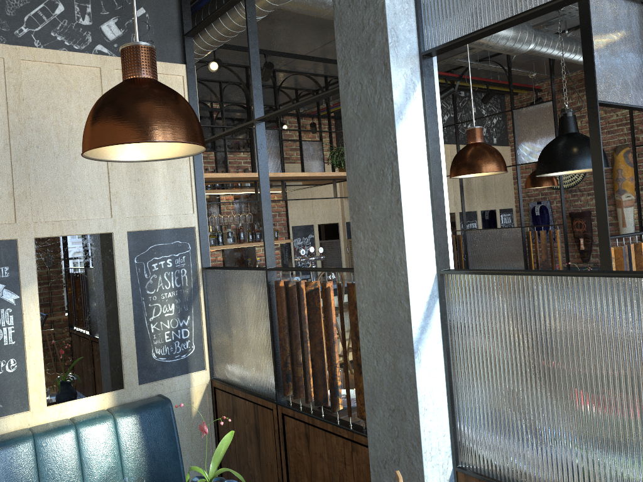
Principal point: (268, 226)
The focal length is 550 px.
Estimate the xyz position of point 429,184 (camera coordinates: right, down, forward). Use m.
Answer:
(0.49, -0.13, 1.68)

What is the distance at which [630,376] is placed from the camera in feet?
4.15

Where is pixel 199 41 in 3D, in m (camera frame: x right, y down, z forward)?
(-0.48, -1.27, 3.79)

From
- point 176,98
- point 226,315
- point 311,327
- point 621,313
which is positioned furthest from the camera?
point 226,315

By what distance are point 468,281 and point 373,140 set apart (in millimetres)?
502

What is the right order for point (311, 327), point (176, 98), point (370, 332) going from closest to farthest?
point (176, 98), point (370, 332), point (311, 327)

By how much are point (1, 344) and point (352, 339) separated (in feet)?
5.01

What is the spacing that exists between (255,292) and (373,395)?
93 cm

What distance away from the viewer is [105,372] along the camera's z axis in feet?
8.74

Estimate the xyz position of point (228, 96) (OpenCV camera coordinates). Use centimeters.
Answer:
(-51, -163, 694)

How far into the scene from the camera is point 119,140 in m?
1.48

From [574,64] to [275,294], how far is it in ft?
20.1

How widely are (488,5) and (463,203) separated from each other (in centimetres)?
530

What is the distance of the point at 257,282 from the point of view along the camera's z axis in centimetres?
255

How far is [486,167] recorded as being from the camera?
139 inches

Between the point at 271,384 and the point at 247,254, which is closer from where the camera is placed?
the point at 271,384

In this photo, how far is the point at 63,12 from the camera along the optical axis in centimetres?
266

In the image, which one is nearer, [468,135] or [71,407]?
[71,407]

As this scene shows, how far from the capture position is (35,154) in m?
2.54

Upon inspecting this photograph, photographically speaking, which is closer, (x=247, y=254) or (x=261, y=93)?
(x=261, y=93)

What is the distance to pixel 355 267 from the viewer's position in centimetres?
179

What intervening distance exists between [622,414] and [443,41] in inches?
42.7

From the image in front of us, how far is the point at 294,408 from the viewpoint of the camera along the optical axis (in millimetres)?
2345
